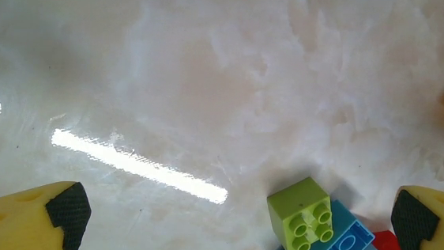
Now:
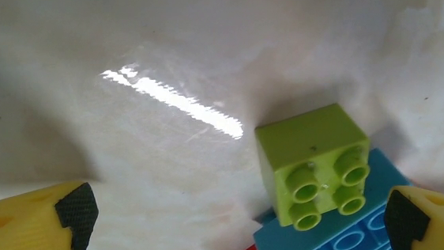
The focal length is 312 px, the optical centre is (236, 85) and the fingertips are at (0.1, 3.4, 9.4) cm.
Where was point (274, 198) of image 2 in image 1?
[283, 237]
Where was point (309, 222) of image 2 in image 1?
[304, 249]
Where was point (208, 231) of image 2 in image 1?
out of view
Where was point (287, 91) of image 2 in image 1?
[282, 174]
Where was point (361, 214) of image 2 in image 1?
[333, 241]
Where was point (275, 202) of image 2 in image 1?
[283, 239]
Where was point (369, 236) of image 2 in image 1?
out of view
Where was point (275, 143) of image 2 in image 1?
[280, 205]
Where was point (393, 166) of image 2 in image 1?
[347, 209]
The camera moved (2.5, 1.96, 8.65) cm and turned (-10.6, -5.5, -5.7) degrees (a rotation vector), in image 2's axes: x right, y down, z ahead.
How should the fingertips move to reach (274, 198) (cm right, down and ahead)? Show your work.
Match in image 1: (283, 237)
Lens distortion: small
Corrected for the turn = (283, 237) rotated by (10.6, 5.5, 5.7) degrees = (298, 178)
Shift in x = 298 - 274 = 24 px
Pixels from centre = 298 - 236 = 62 px
Depth = (focal length · move right - pixels from centre · move ahead) / shift = (312 · 2.5 - 62 · 8.65) / 24 = (780 - 536.3) / 24 = 243.7 / 24 = 10.2 cm
Right of the camera = (x - centre x) · depth / focal length = (274 - 236) · 10.2 / 312 = 1.2 cm
Down from the camera = (y - centre y) · depth / focal length = (198 - 85) · 10.2 / 312 = 3.7 cm
From the fingertips = (right, down, depth) - fingertips = (1.2, 3.7, 10.2) - (0.1, 3.4, 9.4) = (1.1, 0.3, 0.8) cm
If I closed now, would that point be between the fingertips? maybe
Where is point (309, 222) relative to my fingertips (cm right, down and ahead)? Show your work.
Match in image 1: (304, 249)
Lens distortion: small
Corrected for the turn = (304, 249) rotated by (10.6, 5.5, 5.7) degrees = (316, 191)
Shift in y = 191 - 222 = -31 px
Pixels from centre = 191 - 85 = 106 px
Depth = (focal length · move down - pixels from centre · move ahead) / shift = (312 · 1.96 - 106 · 8.65) / (-31) = (611.52 - 916.9) / (-31) = -305.38 / (-31) = 9.9 cm
Right of the camera = (x - centre x) · depth / focal length = (309 - 236) · 9.9 / 312 = 2.3 cm
Down from the camera = (y - centre y) · depth / focal length = (222 - 85) · 9.9 / 312 = 4.3 cm
From the fingertips = (right, down, depth) - fingertips = (2.3, 4.3, 9.9) - (0.1, 3.4, 9.4) = (2.2, 0.9, 0.5) cm
If I closed now, would that point be between the fingertips? maybe
